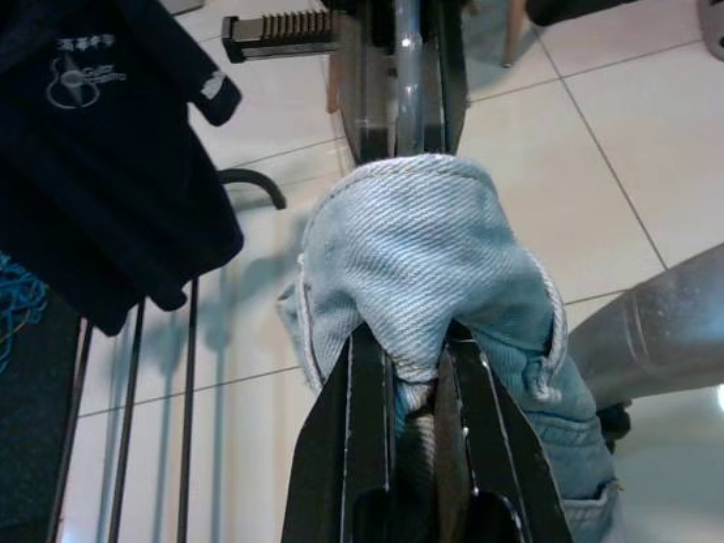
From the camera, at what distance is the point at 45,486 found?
92.9cm

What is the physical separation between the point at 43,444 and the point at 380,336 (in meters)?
1.099

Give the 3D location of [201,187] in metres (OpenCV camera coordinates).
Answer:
(-0.253, -0.132, 0.824)

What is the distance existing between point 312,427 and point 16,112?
66.5 cm

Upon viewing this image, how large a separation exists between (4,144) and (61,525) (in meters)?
0.671

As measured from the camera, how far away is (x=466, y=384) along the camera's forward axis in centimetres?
7.9

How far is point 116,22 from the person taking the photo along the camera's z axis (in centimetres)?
62.7

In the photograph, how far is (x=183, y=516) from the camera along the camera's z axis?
803mm

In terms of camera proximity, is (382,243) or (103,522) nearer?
(382,243)

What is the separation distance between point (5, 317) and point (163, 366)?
0.365 m

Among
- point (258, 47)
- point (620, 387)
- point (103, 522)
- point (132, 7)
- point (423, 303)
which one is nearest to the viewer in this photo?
point (423, 303)

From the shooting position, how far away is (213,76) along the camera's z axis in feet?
2.346

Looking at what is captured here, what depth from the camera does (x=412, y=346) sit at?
0.084 meters

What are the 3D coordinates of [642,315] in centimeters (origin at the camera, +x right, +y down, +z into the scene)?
(21.4, 3.3, 39.5)

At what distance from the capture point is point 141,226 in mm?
764

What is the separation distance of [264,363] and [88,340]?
34.9cm

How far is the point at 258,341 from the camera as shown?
1.038m

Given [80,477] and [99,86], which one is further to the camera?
[80,477]

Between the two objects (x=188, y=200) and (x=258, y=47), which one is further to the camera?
(x=188, y=200)

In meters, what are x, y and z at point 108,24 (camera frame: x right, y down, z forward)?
(-0.304, -0.297, 0.620)

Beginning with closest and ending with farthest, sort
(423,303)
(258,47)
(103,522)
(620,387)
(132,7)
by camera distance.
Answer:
1. (423,303)
2. (258,47)
3. (620,387)
4. (132,7)
5. (103,522)

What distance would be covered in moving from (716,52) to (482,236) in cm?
139.1

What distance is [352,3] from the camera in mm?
134
